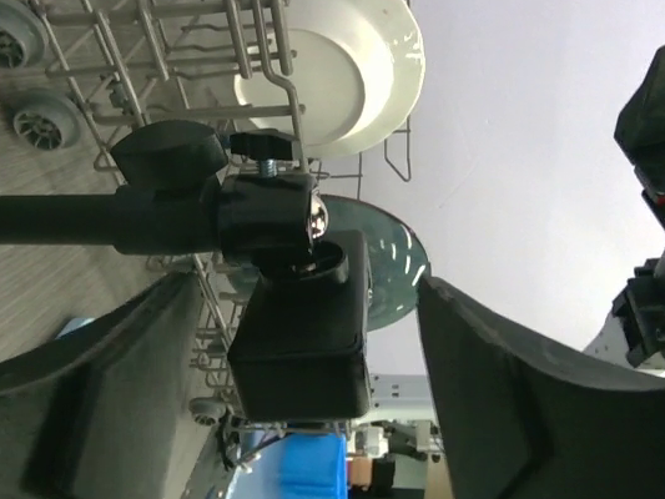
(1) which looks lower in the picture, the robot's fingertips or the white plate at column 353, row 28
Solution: The robot's fingertips are lower in the picture.
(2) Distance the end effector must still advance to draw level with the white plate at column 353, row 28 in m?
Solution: 0.281 meters along the approach axis.
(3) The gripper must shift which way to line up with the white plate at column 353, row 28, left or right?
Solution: Right, judging by the image.
